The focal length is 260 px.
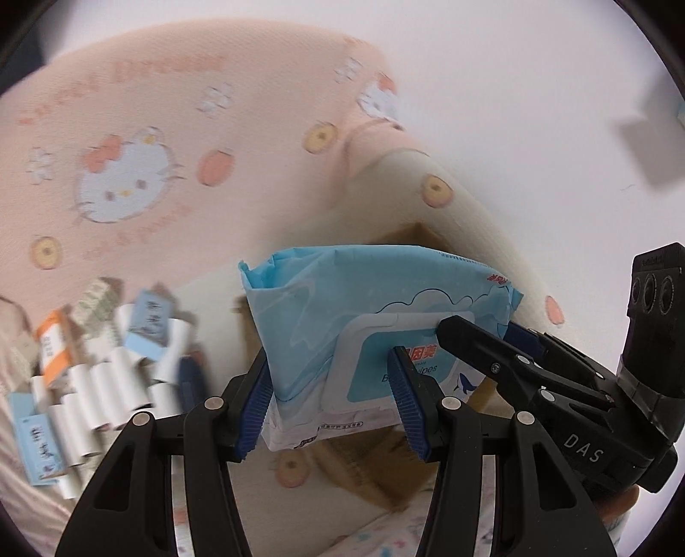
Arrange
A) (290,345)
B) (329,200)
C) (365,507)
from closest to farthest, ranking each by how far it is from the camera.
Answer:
(290,345), (365,507), (329,200)

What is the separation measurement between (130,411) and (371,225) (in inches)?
20.41

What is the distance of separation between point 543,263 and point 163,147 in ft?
2.051

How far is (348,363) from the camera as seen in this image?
0.120m

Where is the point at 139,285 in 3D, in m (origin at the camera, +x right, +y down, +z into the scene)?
(-0.365, -0.004, 0.385)

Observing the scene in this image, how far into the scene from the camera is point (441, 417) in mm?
70

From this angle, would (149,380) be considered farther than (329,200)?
No

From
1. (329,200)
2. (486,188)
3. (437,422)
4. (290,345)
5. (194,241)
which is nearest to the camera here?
(437,422)

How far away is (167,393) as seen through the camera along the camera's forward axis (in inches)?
11.30

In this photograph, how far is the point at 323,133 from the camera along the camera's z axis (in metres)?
0.456

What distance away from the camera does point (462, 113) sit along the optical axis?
368 mm

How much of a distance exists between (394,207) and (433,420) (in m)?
0.400

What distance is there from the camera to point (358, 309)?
116mm

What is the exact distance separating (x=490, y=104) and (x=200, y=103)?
1.588ft

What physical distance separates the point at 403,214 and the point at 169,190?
1.311 ft

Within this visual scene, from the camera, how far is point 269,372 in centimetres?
10.3

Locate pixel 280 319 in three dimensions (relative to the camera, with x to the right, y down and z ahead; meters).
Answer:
(-0.023, 0.013, 0.102)

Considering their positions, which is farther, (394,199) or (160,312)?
(394,199)

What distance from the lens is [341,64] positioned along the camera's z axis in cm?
36.4

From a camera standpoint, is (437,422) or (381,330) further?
(381,330)

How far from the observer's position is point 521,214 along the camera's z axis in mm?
342

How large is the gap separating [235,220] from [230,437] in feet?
1.538

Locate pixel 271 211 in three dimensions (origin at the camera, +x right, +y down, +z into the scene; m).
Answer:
(-0.134, -0.151, 0.502)
